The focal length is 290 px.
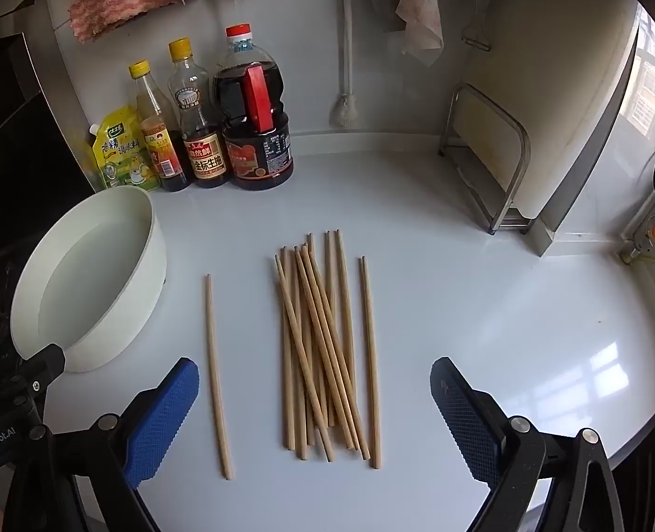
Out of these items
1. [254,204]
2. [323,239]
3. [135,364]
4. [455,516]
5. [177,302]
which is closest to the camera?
[455,516]

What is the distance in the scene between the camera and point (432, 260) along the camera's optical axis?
1.171 ft

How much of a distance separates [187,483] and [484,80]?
2.080ft

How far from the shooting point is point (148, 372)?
26.6 centimetres

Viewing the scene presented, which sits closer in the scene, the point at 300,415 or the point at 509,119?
the point at 300,415

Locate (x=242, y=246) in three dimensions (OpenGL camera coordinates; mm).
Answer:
(-112, 27, -373)

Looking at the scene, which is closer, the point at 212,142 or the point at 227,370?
the point at 227,370

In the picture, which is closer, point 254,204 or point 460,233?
point 460,233

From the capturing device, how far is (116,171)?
423 millimetres

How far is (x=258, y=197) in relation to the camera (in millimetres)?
434

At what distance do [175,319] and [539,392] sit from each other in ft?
1.448

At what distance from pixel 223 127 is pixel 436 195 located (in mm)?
346

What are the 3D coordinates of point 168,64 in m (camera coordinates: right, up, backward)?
(-0.248, 0.335, -0.329)

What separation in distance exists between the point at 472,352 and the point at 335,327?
15.7cm

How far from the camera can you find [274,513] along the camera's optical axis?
0.609ft

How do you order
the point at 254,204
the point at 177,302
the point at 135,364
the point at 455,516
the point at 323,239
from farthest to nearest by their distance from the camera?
the point at 254,204
the point at 323,239
the point at 177,302
the point at 135,364
the point at 455,516

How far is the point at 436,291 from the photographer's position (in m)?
0.329

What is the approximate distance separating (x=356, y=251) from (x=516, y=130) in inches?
10.62

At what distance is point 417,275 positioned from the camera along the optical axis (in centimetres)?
34.2

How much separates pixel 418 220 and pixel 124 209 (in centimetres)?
45.8

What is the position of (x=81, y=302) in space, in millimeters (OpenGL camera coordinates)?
(-344, -43, -293)

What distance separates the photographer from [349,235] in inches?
15.02

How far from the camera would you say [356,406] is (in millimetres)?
246
